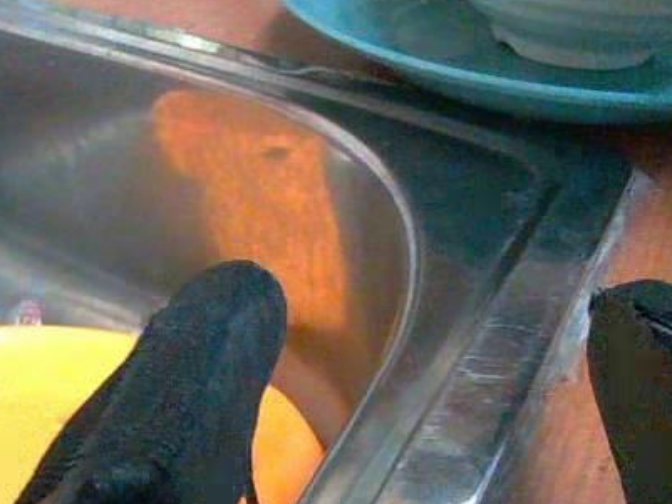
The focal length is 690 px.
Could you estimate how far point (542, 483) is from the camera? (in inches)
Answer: 5.2 in
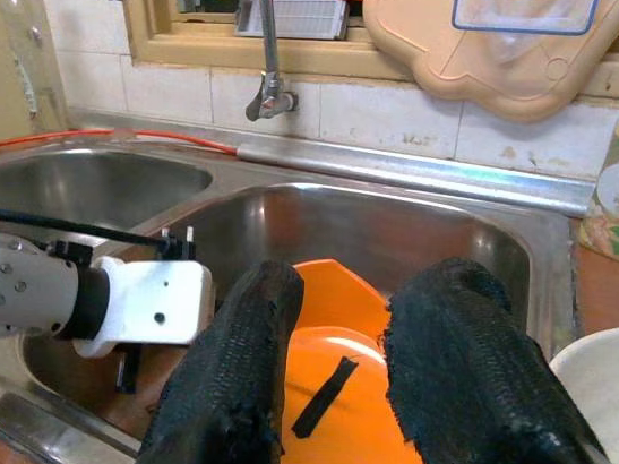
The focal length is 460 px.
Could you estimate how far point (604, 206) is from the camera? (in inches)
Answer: 15.5 in
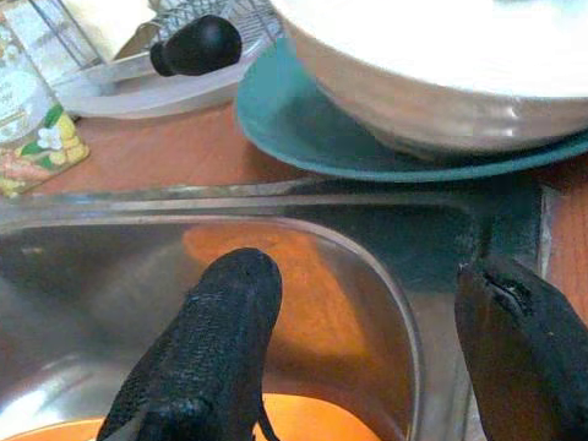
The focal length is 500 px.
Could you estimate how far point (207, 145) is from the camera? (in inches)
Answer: 14.0 in
